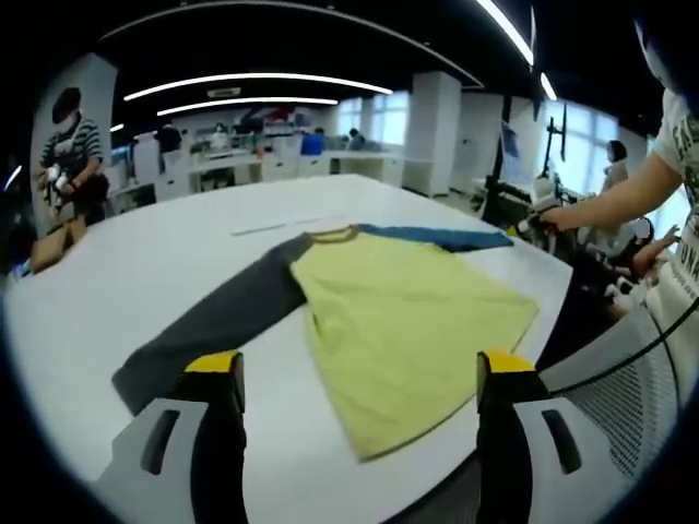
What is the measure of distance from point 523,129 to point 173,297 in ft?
16.102

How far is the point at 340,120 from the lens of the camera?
5434 millimetres

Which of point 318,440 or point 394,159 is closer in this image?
point 318,440

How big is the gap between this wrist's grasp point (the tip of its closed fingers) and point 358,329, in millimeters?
161

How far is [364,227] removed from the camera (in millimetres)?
559

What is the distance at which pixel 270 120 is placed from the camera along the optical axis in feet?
15.484

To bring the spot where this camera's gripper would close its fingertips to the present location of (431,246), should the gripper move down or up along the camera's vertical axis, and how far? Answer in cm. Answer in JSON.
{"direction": "up", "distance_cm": 7.9}

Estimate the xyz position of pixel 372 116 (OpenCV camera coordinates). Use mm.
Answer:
(344, -3477, 4866)

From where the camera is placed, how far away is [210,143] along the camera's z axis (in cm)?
403.4

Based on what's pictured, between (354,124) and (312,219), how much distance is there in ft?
19.102

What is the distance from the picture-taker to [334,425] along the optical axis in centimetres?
17.1

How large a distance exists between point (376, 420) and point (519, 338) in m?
0.233

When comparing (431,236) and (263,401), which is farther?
(431,236)

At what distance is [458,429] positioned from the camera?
0.161 m

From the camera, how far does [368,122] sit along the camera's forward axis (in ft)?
16.431

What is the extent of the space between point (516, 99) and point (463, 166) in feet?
6.319

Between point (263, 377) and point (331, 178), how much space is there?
106.7 centimetres

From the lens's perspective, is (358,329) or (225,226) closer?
(358,329)

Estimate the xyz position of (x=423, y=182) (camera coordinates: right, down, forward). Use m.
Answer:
(1.189, -1.412, 4.009)

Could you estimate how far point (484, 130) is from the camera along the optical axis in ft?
11.773

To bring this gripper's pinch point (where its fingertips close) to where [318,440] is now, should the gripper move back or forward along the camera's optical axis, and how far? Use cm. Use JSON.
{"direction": "forward", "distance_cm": 3.1}

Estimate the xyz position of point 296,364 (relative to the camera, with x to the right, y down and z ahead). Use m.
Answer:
(-0.068, 0.115, 0.229)

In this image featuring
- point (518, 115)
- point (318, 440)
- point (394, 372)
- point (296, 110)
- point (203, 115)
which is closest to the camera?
point (318, 440)

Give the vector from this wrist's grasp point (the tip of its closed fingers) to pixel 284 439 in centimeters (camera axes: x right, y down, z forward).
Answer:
(-6.3, 10.9, 2.7)

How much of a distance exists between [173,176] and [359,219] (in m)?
2.191

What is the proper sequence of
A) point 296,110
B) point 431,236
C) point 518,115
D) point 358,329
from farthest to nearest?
point 296,110
point 518,115
point 431,236
point 358,329

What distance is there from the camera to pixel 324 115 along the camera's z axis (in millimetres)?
5348
